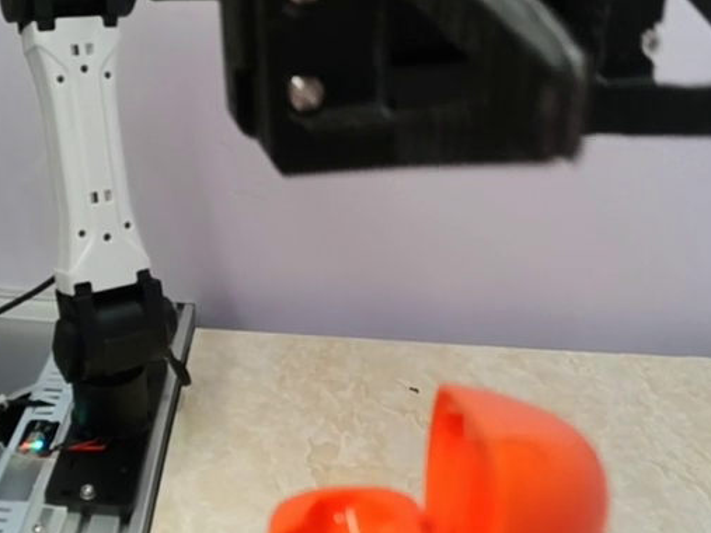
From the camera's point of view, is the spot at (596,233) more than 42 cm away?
yes

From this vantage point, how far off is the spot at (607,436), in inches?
I'd estimate 26.0 in.

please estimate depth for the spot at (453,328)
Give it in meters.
Roughly 0.833 m.

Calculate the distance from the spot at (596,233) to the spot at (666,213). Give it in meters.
roughly 0.087 m

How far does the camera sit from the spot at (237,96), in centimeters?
The camera is 15.9 cm from the spot at (237,96).

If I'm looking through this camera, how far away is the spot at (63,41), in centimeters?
Its depth is about 44.7 cm.

